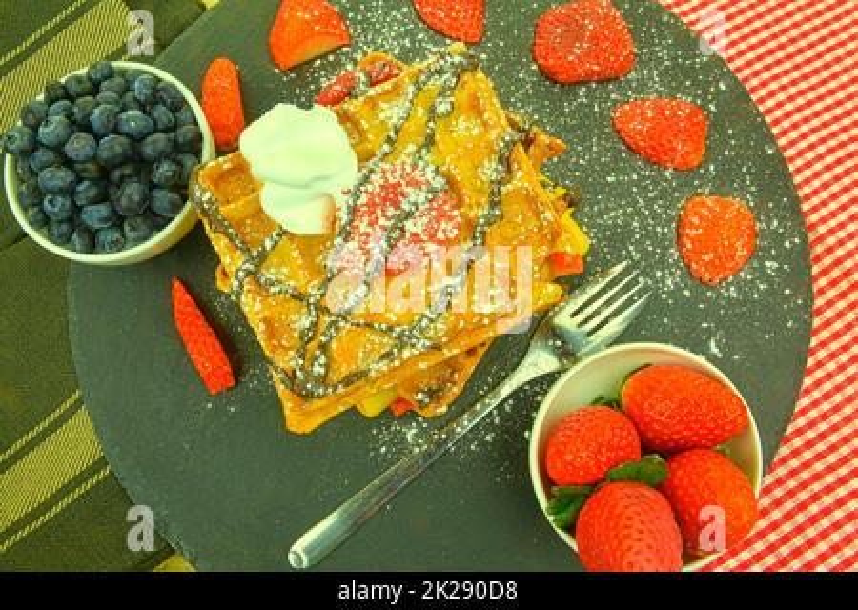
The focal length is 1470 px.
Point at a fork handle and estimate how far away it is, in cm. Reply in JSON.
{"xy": [391, 483], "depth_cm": 61.4}
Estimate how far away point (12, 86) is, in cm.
77.0
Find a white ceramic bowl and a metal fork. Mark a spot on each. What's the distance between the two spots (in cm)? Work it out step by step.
White ceramic bowl: at (609, 386), depth: about 61.0 cm
Metal fork: at (542, 359), depth: about 62.4 cm
Difference in the image plane: about 2.9 cm
Depth difference = 62.4 - 61.0 = 1.4 cm
Distance = sqrt(difference in the image plane^2 + depth difference^2) = sqrt(2.9^2 + 1.4^2) = 3.2 cm
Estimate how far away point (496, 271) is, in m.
0.59
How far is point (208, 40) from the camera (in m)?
0.67
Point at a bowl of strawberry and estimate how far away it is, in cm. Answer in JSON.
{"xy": [647, 460], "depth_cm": 56.2}
